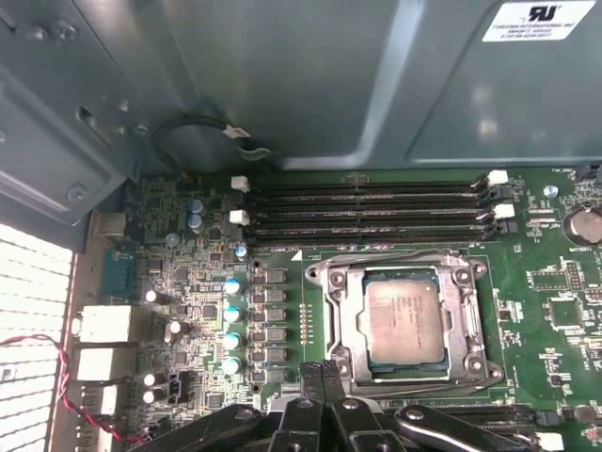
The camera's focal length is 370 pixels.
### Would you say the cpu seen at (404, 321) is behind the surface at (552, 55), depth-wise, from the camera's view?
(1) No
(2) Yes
2

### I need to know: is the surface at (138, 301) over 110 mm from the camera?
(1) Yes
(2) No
1

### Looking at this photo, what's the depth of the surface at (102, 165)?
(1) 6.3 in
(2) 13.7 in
1

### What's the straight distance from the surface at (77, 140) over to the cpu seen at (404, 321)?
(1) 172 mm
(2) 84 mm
1

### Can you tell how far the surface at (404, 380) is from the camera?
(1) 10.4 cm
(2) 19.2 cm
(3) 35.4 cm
2

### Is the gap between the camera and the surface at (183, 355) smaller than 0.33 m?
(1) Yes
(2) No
1

